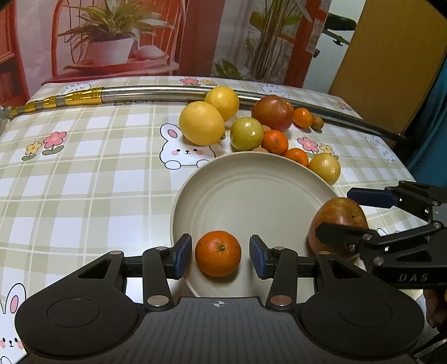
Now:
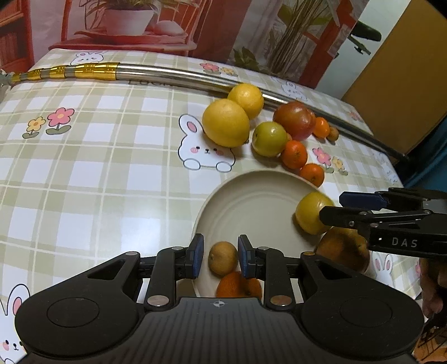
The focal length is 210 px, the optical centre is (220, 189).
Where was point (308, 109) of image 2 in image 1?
[284, 101]
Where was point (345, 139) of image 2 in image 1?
[333, 126]
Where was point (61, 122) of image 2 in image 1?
[55, 144]
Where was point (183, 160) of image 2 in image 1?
[165, 162]
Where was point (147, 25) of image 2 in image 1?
[129, 52]
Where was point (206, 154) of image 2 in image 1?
[187, 155]
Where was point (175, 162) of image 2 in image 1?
[156, 165]
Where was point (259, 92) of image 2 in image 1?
[233, 92]
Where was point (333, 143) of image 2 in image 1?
[319, 131]
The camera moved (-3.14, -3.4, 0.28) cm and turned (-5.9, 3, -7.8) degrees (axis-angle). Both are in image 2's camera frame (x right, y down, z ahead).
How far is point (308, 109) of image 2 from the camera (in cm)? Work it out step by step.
In image 1: (284, 101)
Lens distortion: too large to triangulate
Depth: about 28.9 cm
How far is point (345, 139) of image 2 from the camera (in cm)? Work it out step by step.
In image 1: (333, 126)
Lens distortion: too large to triangulate
Depth: about 40.4 cm
